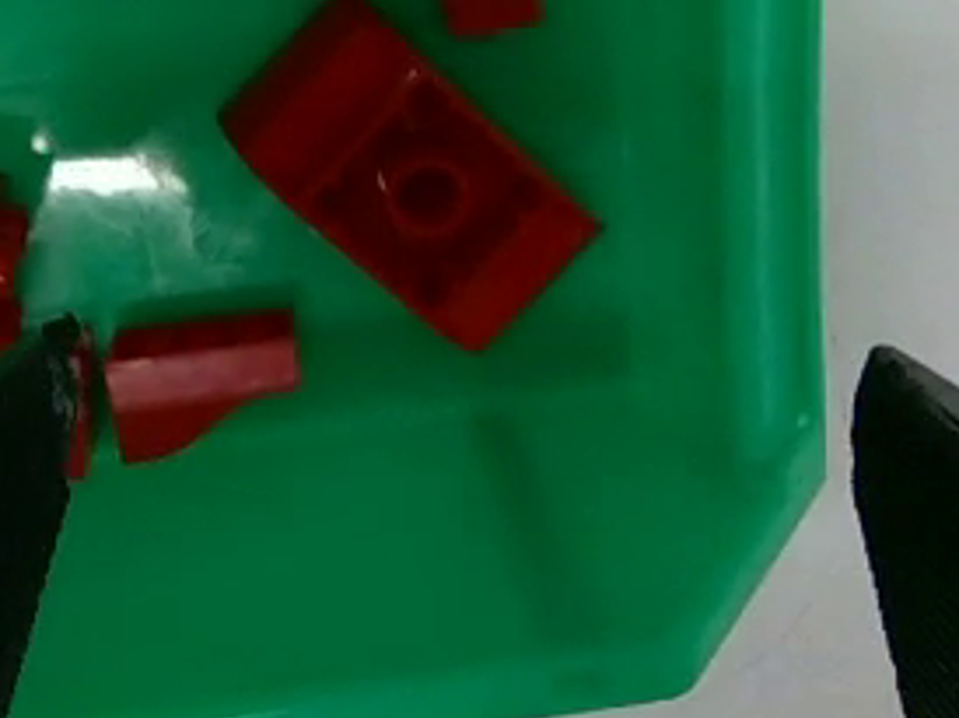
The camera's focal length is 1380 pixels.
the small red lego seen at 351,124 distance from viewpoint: 219mm
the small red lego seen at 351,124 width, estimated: 31mm
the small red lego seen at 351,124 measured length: 57mm
